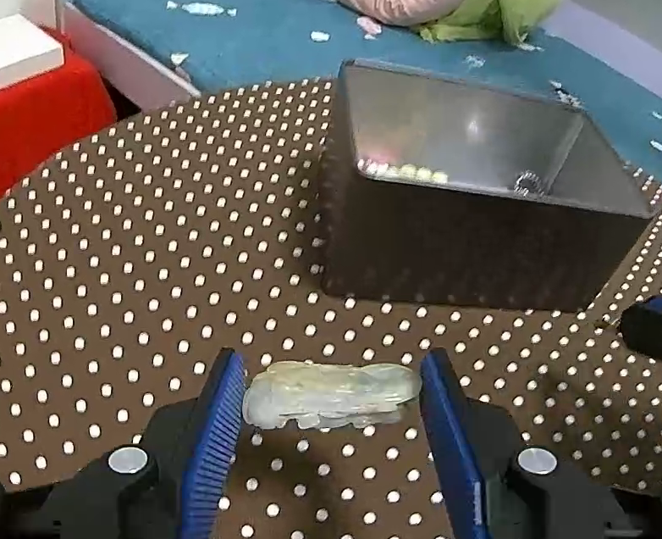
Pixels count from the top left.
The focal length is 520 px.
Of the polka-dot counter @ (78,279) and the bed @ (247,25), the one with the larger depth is the bed.
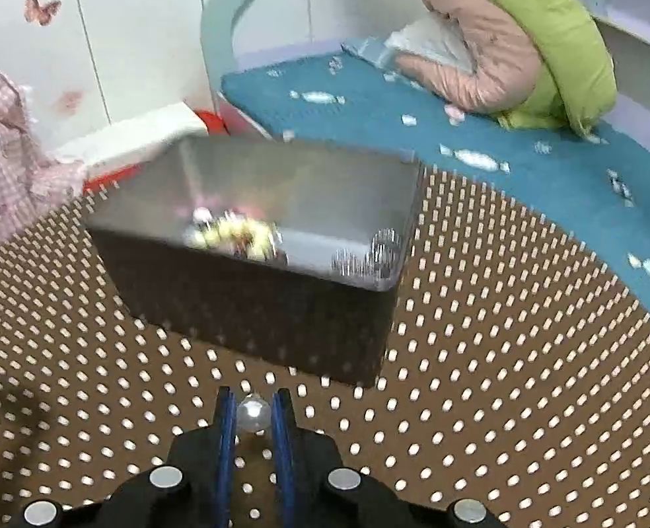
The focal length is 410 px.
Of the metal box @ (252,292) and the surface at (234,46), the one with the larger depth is the surface at (234,46).
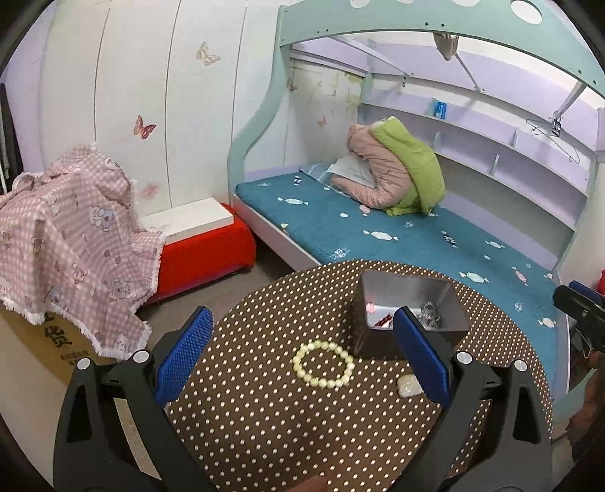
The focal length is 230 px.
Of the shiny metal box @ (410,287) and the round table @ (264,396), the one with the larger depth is the shiny metal box.
